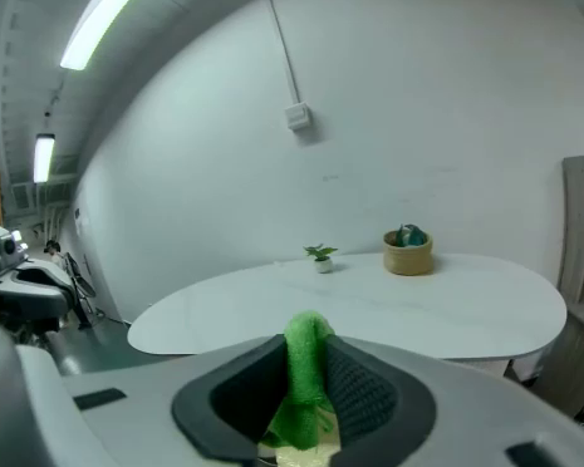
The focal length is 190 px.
Of the tabletop at x=430, y=303 and the cloth at x=307, y=370, the one in front from the camera's view is the cloth.
The distance between the lens and the spot at pixel x=165, y=142 is 103.4 cm.
Between the spot at pixel x=421, y=143 and the spot at pixel x=219, y=83, the lens is nearest to the spot at pixel x=421, y=143.
The spot at pixel x=165, y=150 appears at a camera distance of 104.5 cm.
When the spot at pixel x=160, y=280 and the spot at pixel x=335, y=338 are compared by camera distance, the farther is the spot at pixel x=160, y=280.
